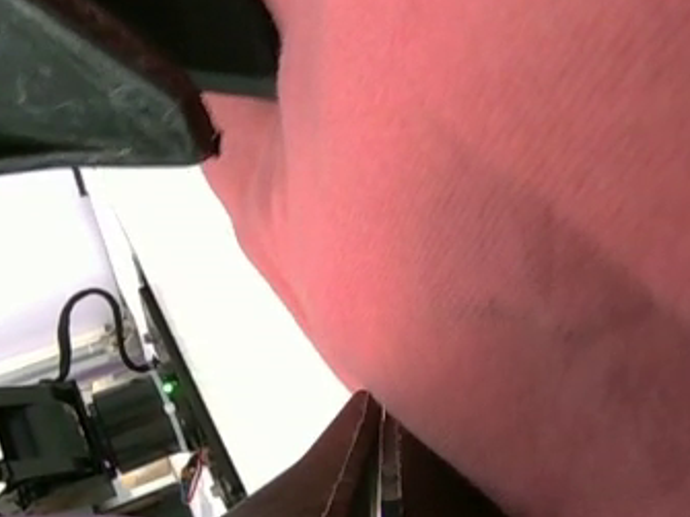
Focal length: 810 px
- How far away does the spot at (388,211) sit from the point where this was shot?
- Approx. 107 millimetres.
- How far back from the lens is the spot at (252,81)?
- Approx. 148 millimetres.
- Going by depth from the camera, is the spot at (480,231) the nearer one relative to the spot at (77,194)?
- Yes.
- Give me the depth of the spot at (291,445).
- Approx. 323 millimetres.
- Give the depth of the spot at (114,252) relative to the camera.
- Approx. 817 millimetres.
